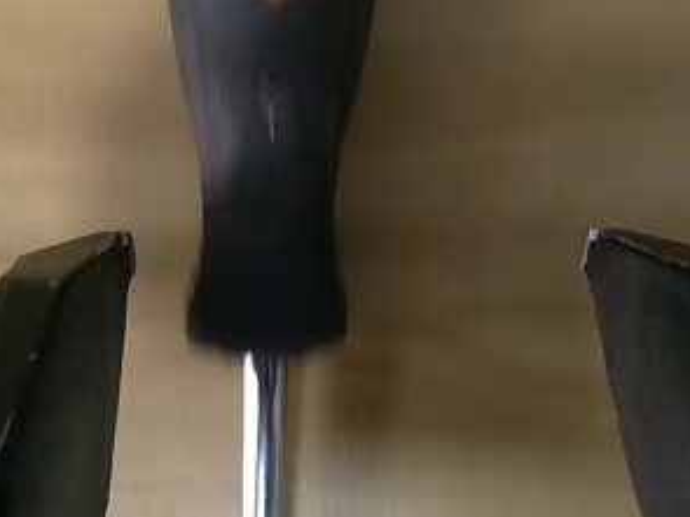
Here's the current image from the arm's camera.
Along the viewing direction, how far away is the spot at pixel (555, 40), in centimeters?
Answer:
11.5 centimeters.
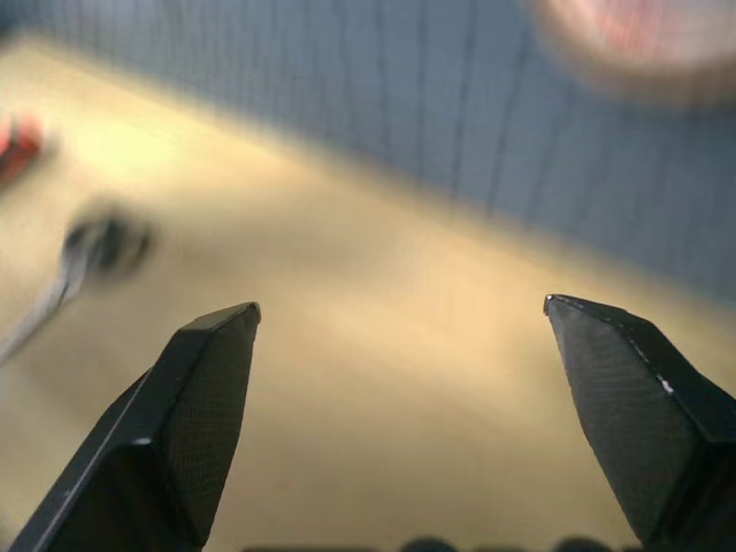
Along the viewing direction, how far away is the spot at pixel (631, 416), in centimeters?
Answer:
7.3 centimeters.
